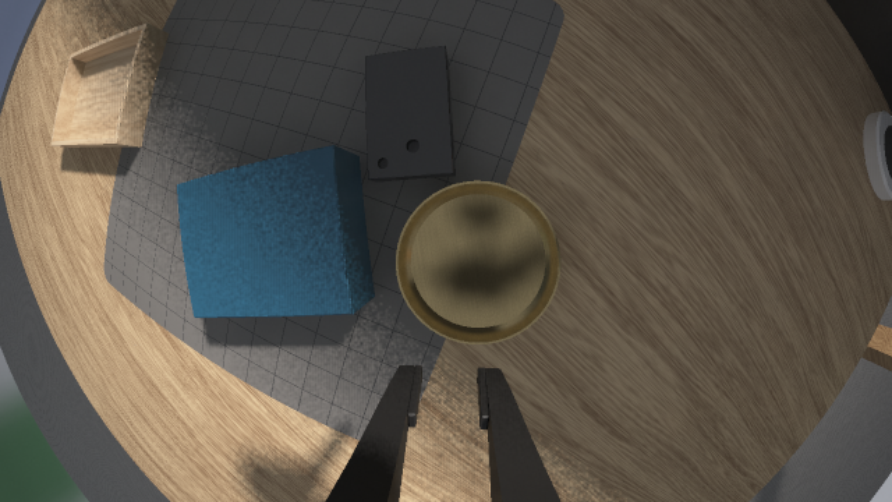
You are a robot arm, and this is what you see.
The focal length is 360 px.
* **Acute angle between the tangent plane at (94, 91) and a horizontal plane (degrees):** 0 deg
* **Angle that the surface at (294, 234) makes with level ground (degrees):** 0 deg
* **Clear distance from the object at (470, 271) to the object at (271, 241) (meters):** 0.02 meters
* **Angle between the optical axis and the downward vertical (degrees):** 8 deg
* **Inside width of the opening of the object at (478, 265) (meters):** 0.09 meters
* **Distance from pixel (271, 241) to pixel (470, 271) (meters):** 0.11 meters
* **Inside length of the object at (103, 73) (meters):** 0.17 meters
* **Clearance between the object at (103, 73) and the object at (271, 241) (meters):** 0.11 meters
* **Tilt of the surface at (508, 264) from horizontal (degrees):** 0 deg
